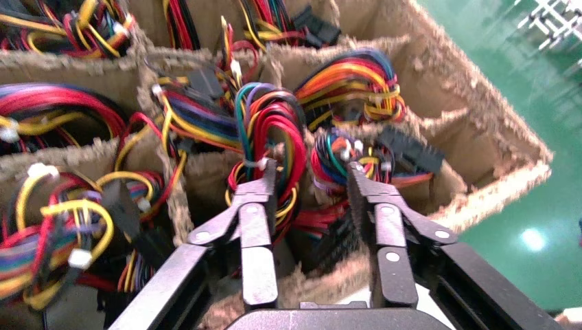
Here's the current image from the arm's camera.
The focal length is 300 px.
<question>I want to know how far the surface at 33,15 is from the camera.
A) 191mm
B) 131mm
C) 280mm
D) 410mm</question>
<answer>A</answer>
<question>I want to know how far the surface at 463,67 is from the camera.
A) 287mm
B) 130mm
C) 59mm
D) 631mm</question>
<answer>A</answer>
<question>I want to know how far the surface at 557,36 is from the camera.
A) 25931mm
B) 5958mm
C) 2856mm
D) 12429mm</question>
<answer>C</answer>
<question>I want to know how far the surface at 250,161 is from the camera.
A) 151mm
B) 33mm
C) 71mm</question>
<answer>A</answer>
